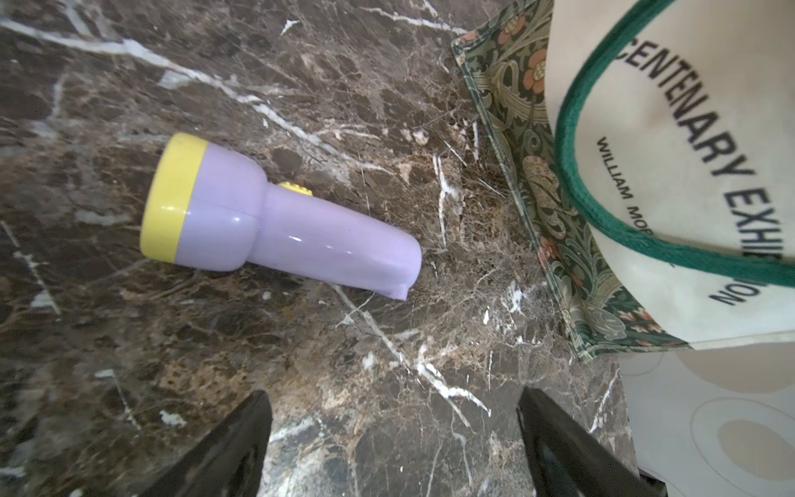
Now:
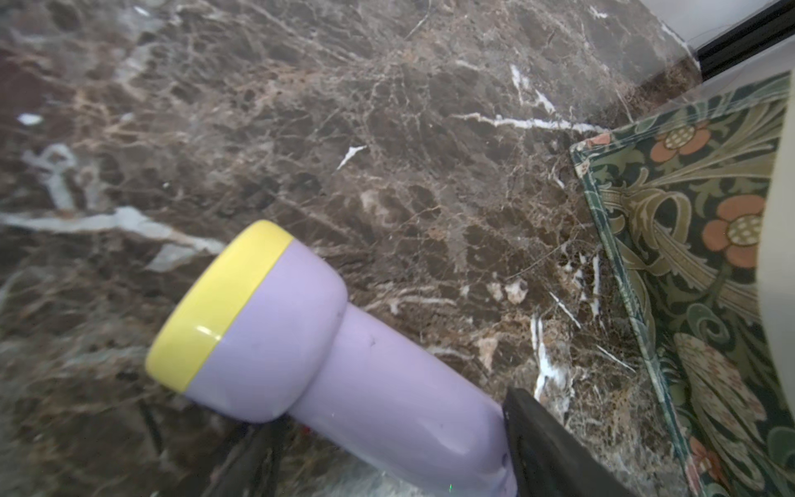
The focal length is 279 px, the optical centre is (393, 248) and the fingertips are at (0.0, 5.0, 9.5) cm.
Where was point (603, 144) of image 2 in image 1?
[472, 39]
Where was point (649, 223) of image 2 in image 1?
[501, 88]
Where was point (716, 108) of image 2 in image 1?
[526, 0]
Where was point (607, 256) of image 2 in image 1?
[482, 123]
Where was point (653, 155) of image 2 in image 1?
[499, 40]
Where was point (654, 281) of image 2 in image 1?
[509, 132]
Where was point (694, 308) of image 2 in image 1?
[526, 135]
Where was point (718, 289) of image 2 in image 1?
[532, 113]
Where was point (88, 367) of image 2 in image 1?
[136, 144]
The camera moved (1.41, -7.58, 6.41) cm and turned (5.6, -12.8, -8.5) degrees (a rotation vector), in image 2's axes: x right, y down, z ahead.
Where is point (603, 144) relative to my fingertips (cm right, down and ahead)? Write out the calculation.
Same point in image 1: (472, 39)
Lens distortion: small, but non-square pixels can throw off triangulation
Estimated depth ≈ 19.1 cm
Right of the camera ≈ 14.5 cm
Down from the camera ≈ -6.7 cm
From the fingertips = (right, down, depth) − fingertips = (14.5, -6.7, 19.1) − (0.0, 5.0, 9.5) = (14.5, -11.7, 9.6) cm
Between the fingers? no
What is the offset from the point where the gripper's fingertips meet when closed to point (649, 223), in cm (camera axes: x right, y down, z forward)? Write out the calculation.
Same point in image 1: (501, 88)
Lens distortion: small, but non-square pixels can throw off triangulation
Estimated depth ≈ 17.1 cm
Right of the camera = (x − centre x) × depth / focal length = (649 − 393) × 17.1 / 279 = 15.7 cm
Down from the camera = (y − centre y) × depth / focal length = (223 − 248) × 17.1 / 279 = -1.5 cm
From the fingertips = (right, down, depth) − fingertips = (15.7, -1.5, 17.1) − (0.0, 5.0, 9.5) = (15.7, -6.5, 7.6) cm
Between the fingers? no
